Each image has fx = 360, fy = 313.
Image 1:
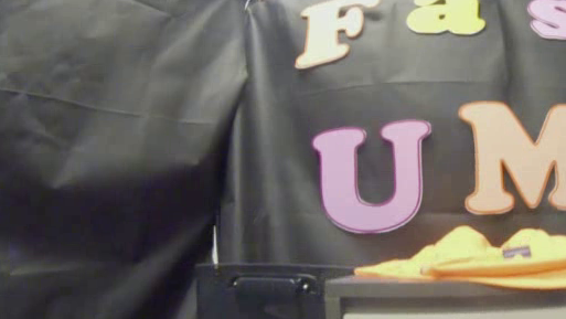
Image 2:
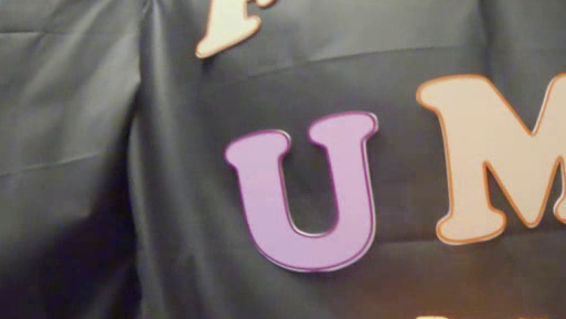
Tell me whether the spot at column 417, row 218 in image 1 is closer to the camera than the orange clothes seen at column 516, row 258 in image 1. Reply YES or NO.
NO

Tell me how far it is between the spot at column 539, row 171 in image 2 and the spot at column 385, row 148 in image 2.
about 26.8 cm

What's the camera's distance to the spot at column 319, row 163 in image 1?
about 97.6 cm

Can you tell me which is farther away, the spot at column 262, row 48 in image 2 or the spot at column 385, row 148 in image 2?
the spot at column 262, row 48 in image 2

